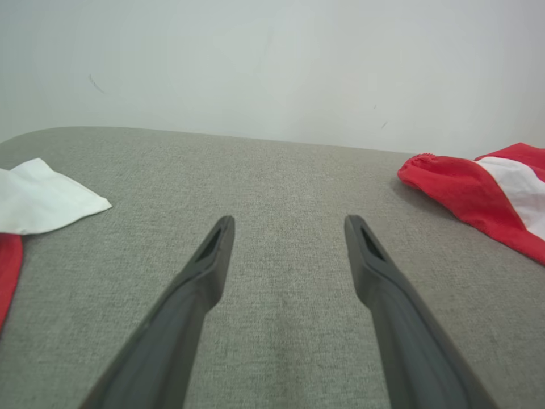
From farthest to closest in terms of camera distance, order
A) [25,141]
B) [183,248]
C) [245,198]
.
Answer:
[25,141] > [245,198] > [183,248]

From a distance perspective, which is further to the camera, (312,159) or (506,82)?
(506,82)

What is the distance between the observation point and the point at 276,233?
0.738ft

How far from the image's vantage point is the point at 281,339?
0.161m

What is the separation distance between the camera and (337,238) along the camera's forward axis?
0.747ft

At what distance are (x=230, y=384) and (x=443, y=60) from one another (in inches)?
25.07

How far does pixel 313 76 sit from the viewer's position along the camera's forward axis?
0.516 metres

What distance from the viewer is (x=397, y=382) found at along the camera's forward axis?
5.9 cm

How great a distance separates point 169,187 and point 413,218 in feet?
0.769

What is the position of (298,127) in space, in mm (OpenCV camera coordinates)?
(52, -158, 566)

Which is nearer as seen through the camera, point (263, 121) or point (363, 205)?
point (363, 205)

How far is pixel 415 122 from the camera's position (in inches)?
22.80

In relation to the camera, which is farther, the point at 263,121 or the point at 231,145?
the point at 263,121

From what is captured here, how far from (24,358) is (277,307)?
136mm

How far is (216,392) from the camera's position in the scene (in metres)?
0.139

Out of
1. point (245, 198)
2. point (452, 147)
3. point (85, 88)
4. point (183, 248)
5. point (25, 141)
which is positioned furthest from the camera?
point (452, 147)

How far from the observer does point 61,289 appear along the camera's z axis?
171mm

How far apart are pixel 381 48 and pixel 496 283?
0.458m

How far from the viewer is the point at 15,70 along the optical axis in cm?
47.1

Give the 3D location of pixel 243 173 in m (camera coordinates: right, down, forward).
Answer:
(-0.032, -0.033, 0.297)

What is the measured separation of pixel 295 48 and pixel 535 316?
49.6 centimetres

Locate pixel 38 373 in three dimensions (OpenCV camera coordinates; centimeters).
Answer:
(-11.7, 8.4, 13.6)

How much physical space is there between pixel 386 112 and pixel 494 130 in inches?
11.02
